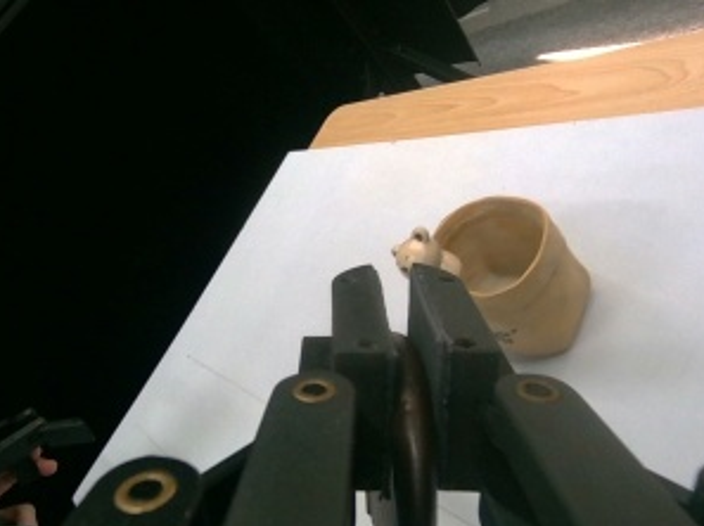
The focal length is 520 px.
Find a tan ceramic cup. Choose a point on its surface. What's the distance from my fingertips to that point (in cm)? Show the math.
Where the fingertips would meet: pixel (385, 313), depth ≈ 11.2 cm
Tan ceramic cup: pixel (525, 278), depth ≈ 25.8 cm
Ahead = object depth - fingertip depth = 25.8 - 11.2 = 14.6 cm
Right of the fingertips ≈ 8.1 cm
Down from the fingertips ≈ -0.9 cm
Straight-line distance = √(ahead² + right² + down²) = √(14.6² + 8.1² + (-0.9)²) = 16.7 cm
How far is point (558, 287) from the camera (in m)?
0.276
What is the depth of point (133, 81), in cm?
112.8
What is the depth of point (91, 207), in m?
1.092
